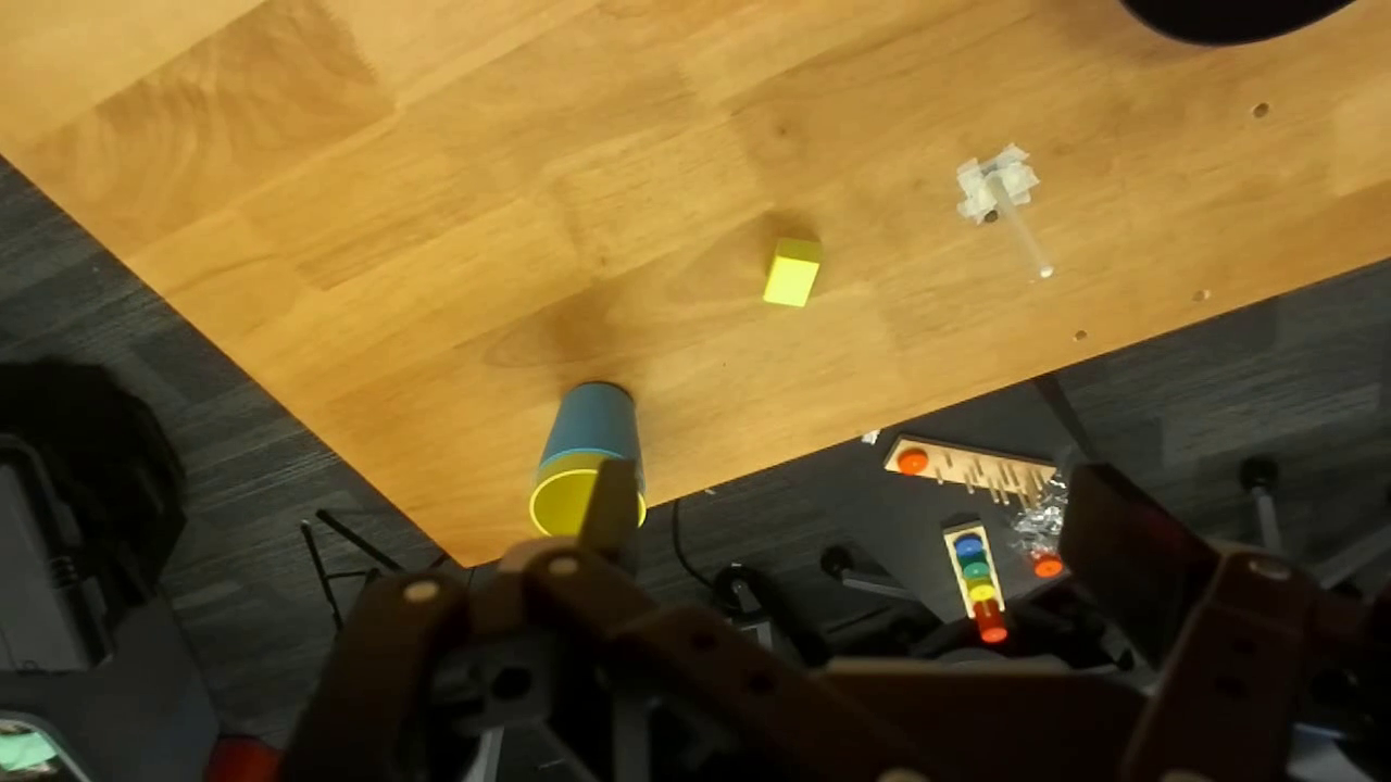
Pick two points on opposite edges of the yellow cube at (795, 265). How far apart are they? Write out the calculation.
Real span: about 4.2 cm
Edges: (785, 304), (802, 240)
Span in the image = sqrt((802 - 785)^2 + (304 - 240)^2) = 66 px
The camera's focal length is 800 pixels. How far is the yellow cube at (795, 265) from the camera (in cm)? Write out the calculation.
Distance from the camera = focal length * real span / span in the image = 800 * 4.2 / 66 = 50.9 cm
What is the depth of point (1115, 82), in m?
0.46
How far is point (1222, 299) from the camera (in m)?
0.56
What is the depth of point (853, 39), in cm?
44.2
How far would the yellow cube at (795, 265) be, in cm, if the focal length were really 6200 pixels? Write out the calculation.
Distance from the camera = focal length * real span / span in the image = 6200 * 4.2 / 66 = 394.5 cm
